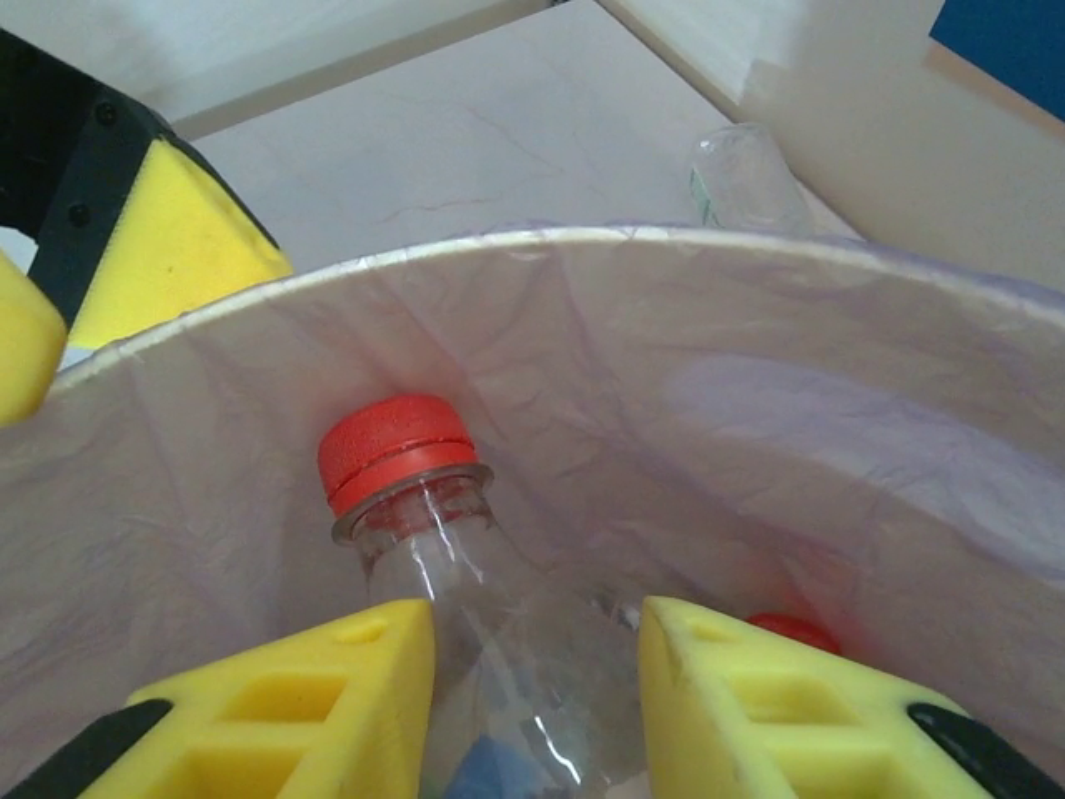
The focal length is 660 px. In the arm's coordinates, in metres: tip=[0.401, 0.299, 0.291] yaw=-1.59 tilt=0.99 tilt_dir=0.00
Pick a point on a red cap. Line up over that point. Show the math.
Red cap: pixel (395, 446)
Going straight down, the gripper lands at: (539, 649)
Gap right in the image ≈ -0.027 m
Gap up in the image ≈ 0.032 m
Image right, in the arm's axes = (cos(yaw), sin(yaw)) = (cos(-1.59), sin(-1.59)) = (-0.019, -1.000)
Image up, in the arm's axes = (-sin(yaw), cos(yaw)) = (1.000, -0.019)
Move = gap right × image right + gap up × image up = -0.027 × (-0.019, -1.000) + 0.032 × (1.000, -0.019) = (0.033, 0.026) m
Goal = tip + move = (0.401, 0.299) + (0.033, 0.026) = (0.434, 0.325) m
Length of the move = √(0.033² + 0.026²) = 0.042 m
Lined up to begin with (within 0.02 m)? 0.042 ≥ 0.02, so no
